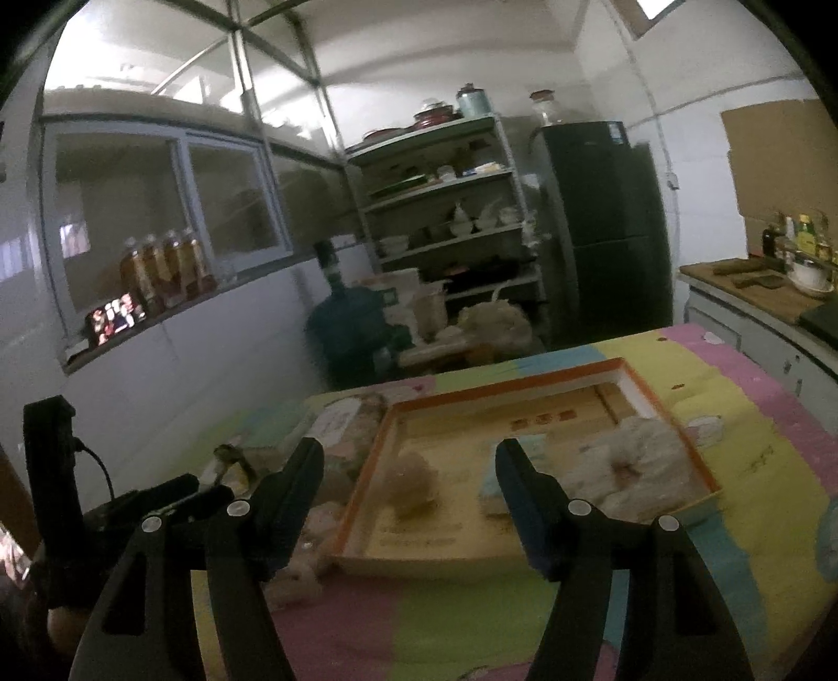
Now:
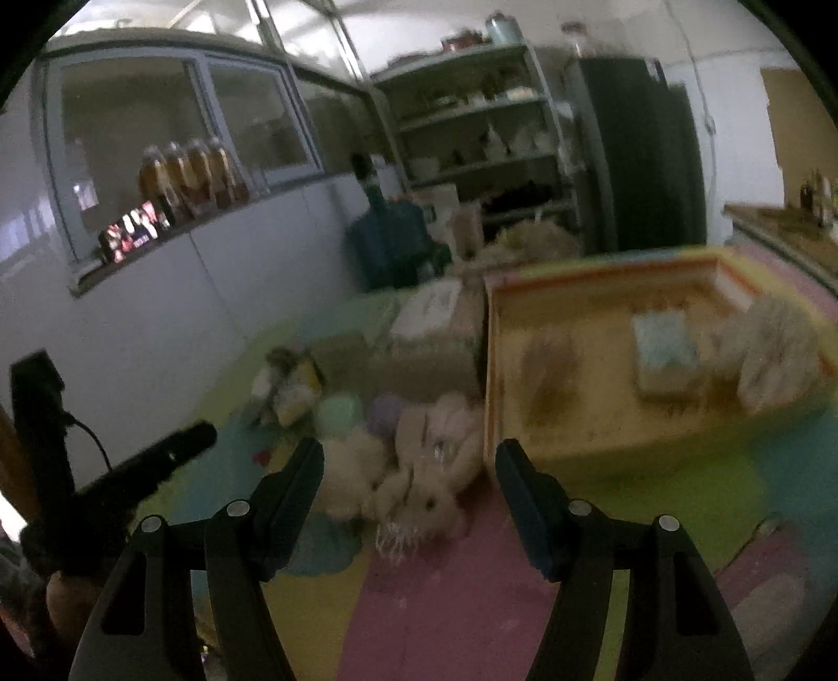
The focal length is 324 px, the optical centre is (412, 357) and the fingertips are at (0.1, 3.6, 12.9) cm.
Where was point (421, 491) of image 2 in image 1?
[288, 570]
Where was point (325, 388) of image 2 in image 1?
[251, 486]
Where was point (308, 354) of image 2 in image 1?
[241, 454]
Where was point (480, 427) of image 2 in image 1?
[338, 531]
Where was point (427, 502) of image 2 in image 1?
[292, 577]
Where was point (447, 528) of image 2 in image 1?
[307, 596]
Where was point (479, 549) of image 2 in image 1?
[327, 613]
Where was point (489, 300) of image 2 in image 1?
[385, 418]
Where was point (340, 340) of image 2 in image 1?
[262, 448]
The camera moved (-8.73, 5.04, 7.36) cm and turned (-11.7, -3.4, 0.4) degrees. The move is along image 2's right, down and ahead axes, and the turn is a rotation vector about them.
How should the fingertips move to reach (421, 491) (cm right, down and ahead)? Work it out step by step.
Match in image 1: (288, 570)
Lens distortion: too large to triangulate
Estimated depth ≈ 15.9 cm
Right of the camera ≈ 0.5 cm
Down from the camera ≈ 7.0 cm
Offset = (right, down, depth) - fingertips = (0.5, 7.0, 15.9) - (0.1, 3.6, 12.9) = (0.4, 3.4, 3.0) cm
Between the fingers? no
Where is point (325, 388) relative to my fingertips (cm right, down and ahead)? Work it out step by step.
Match in image 1: (251, 486)
Lens distortion: too large to triangulate
Estimated depth ≈ 32.1 cm
Right of the camera ≈ -8.9 cm
Down from the camera ≈ 3.2 cm
Offset = (right, down, depth) - fingertips = (-8.9, 3.2, 32.1) - (0.1, 3.6, 12.9) = (-9.0, -0.4, 19.2) cm
Between the fingers? no
